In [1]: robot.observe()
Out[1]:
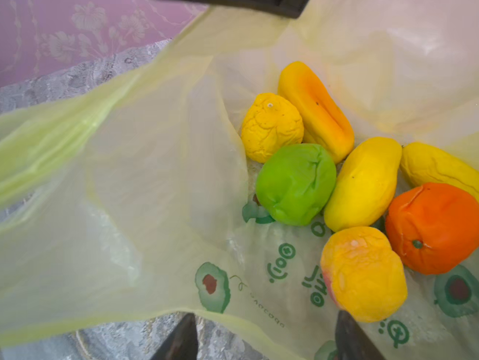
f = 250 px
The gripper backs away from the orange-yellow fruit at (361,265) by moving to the left.
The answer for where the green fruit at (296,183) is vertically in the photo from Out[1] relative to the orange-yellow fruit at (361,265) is up.
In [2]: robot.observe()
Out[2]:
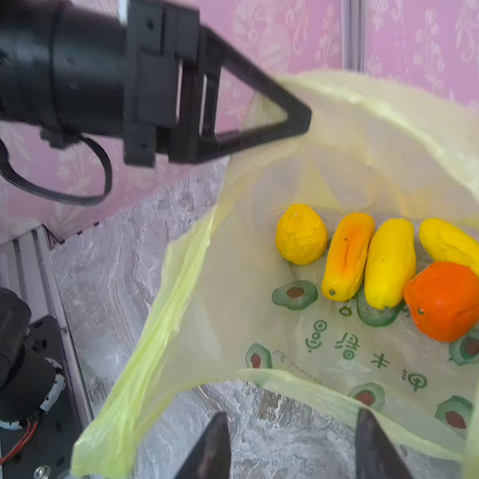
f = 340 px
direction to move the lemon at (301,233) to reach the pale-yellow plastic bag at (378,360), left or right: right
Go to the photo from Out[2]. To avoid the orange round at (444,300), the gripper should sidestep left.
